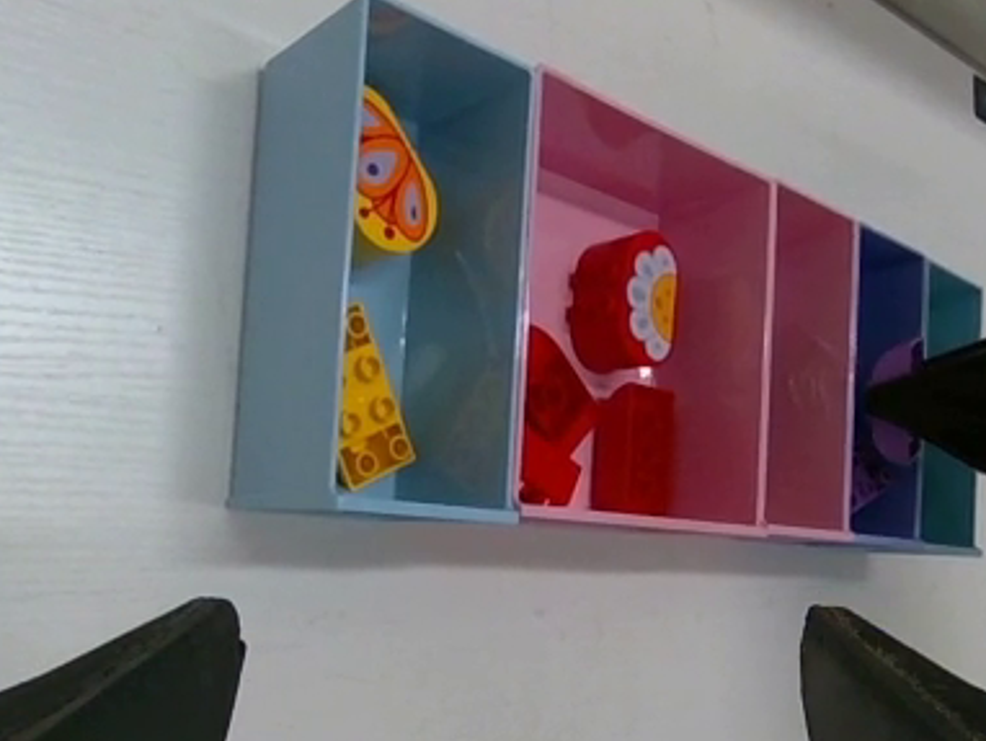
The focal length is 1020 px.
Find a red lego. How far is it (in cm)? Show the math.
Location: (636, 419)
Endpoints: (595, 446), (673, 450)
Apparent size = sqrt((673 - 595)**2 + (450 - 446)**2) = 78 px
True size ~ 3.9 cm
Depth = focal length * true size / apparent size = 1020 * 3.9 / 78 = 51.0 cm
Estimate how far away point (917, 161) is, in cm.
71.8
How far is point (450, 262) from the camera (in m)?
0.39
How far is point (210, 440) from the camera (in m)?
0.36
